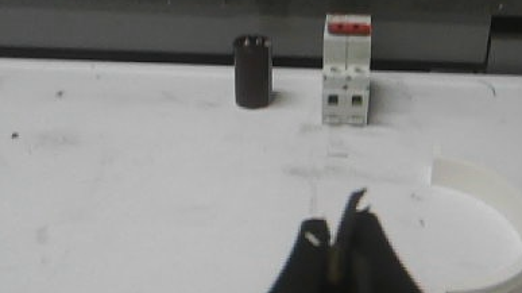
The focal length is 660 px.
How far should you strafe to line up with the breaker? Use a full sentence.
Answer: For the fingers to line up with the breaker, the hand should shift 0.3 inches to the right.
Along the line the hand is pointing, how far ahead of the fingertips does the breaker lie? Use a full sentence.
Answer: Moving straight along its axis, the tool tip reaches the level of the breaker after 14.7 inches.
